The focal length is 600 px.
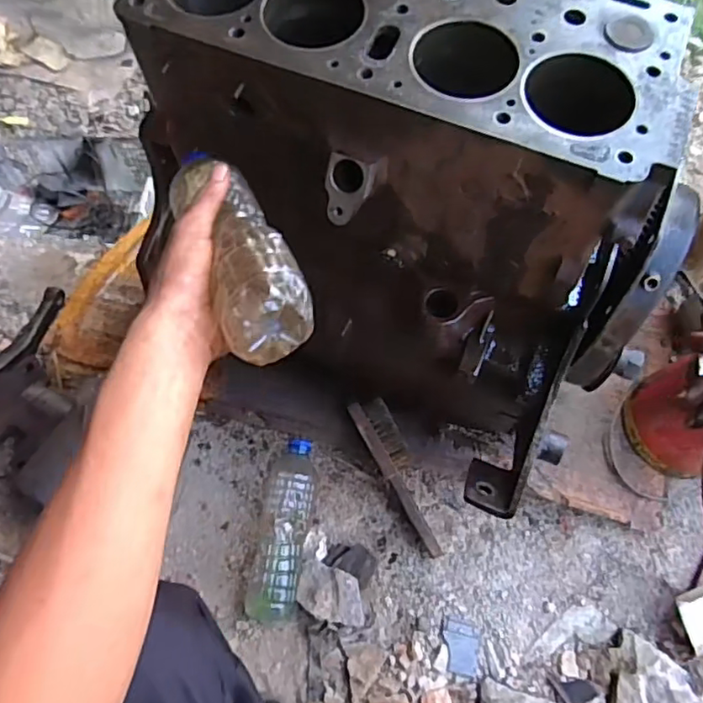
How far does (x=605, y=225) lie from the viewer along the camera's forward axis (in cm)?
44.8

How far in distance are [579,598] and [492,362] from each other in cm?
36.7

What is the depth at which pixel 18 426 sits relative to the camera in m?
0.765

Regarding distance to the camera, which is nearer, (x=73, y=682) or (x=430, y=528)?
(x=73, y=682)

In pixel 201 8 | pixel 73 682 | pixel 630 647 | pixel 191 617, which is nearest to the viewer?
pixel 73 682

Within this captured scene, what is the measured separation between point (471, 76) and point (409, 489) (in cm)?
52.5

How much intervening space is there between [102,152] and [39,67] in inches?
20.44

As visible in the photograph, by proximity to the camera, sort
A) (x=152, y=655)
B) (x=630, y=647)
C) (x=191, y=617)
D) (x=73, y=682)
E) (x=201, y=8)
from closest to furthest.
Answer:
(x=73, y=682) → (x=152, y=655) → (x=191, y=617) → (x=201, y=8) → (x=630, y=647)

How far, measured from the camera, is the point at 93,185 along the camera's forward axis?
146.6 centimetres

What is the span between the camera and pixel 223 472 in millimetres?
813

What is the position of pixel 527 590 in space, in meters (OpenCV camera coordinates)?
(0.230, 0.312, 0.785)

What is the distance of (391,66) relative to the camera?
0.439 m

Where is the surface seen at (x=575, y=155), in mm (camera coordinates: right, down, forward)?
(154, -135, 413)

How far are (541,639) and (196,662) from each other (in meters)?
0.525

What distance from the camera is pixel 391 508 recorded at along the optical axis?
2.652 ft

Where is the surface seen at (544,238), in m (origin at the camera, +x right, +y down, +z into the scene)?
(0.157, -0.092, 0.488)

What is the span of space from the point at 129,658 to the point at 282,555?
0.425 meters

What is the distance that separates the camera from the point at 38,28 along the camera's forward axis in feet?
5.654

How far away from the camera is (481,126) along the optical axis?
42.0 centimetres

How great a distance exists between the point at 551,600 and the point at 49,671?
657mm

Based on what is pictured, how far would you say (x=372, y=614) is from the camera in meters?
0.771

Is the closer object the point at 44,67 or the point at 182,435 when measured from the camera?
the point at 182,435

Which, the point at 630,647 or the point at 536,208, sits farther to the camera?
the point at 630,647
